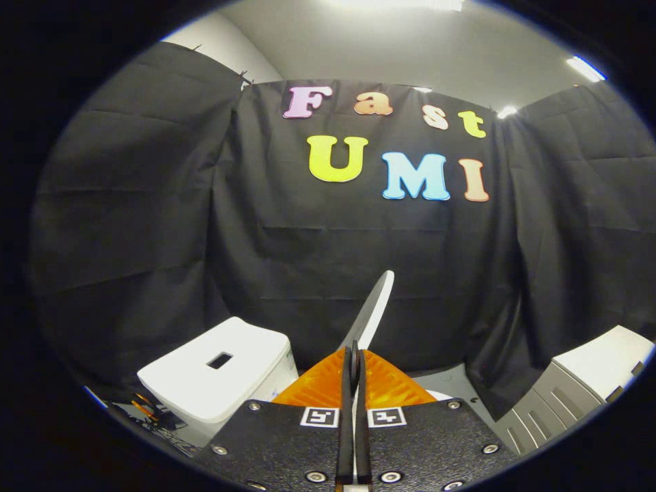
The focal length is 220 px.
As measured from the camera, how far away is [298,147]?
3.752 feet

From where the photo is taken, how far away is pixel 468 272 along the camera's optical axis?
1022 millimetres

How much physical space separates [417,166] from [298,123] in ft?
2.502

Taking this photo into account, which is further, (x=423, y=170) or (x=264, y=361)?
(x=423, y=170)

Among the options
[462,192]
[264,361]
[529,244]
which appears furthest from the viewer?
[462,192]

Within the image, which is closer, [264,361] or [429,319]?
[264,361]

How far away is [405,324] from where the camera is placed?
1.038 meters

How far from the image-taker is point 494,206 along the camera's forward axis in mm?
1019

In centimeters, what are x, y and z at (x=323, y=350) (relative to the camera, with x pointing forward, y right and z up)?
(106.7, -4.0, -62.7)

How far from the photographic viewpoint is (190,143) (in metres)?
0.878

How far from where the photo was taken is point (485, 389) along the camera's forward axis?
68.1 cm

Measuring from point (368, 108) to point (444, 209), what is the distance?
88.5 cm

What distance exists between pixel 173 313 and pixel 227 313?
0.372m

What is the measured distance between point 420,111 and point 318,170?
845 mm

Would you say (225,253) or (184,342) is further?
(225,253)

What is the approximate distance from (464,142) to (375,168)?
0.653 m

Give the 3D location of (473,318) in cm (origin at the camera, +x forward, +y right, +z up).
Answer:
(101.4, 81.7, -47.0)

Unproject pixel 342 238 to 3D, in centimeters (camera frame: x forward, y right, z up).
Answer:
(109.8, 7.1, 4.5)

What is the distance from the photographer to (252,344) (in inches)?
17.11

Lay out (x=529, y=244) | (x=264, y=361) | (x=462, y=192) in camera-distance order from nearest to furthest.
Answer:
(x=264, y=361), (x=529, y=244), (x=462, y=192)

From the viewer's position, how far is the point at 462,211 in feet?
3.424

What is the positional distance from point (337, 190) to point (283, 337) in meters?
0.866

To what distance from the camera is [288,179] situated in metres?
1.124
